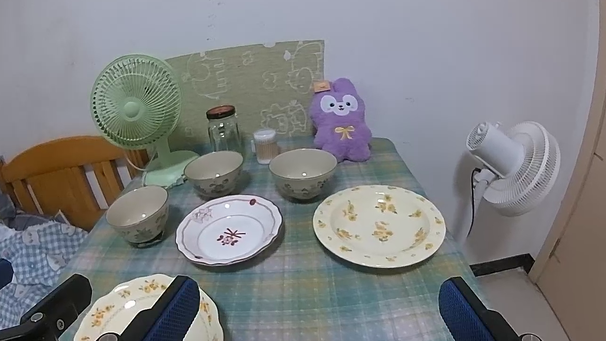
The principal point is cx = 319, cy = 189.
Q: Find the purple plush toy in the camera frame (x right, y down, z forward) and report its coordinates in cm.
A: [4.4, -19.9, 65.4]
